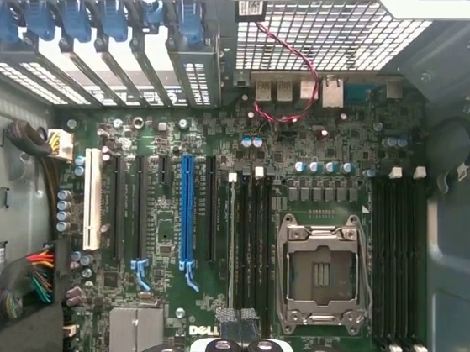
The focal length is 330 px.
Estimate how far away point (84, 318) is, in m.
0.291
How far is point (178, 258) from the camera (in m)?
0.292
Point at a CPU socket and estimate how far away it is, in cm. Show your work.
Pixel: (319, 291)
Edge pixels: (321, 226), (321, 324)
Span in pixels = 324 − 226 = 98 px
Actual span ≈ 8.4 cm
Distance from the camera = focal length × actual span / span in pixels = 330 × 8.4 / 98 = 28.3 cm
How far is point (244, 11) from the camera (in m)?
0.160
